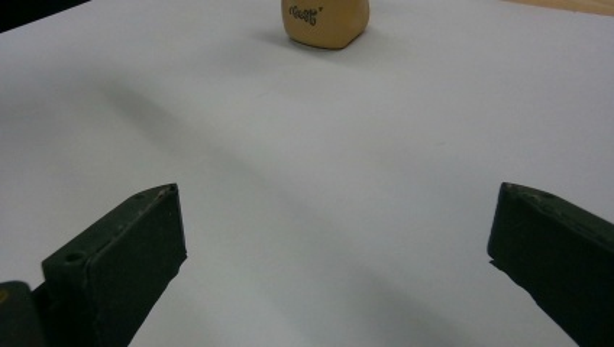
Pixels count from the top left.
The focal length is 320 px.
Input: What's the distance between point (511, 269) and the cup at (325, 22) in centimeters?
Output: ~25.1 cm
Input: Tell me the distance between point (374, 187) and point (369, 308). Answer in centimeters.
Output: ~6.9 cm
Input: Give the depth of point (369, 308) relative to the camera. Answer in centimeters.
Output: ~13.8 cm
